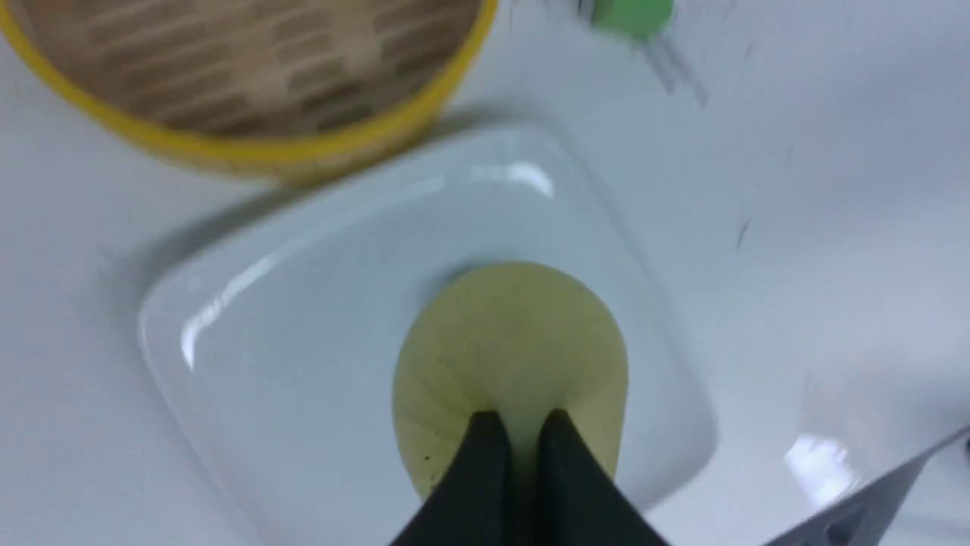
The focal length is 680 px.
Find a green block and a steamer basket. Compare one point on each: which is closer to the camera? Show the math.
Green block: at (634, 23), depth ≈ 37.7 cm
Steamer basket: at (288, 88), depth ≈ 32.2 cm
Comparison: 32.2 < 37.7
Closer: steamer basket
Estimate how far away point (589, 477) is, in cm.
9.2
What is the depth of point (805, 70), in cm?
42.4
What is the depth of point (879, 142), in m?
0.43
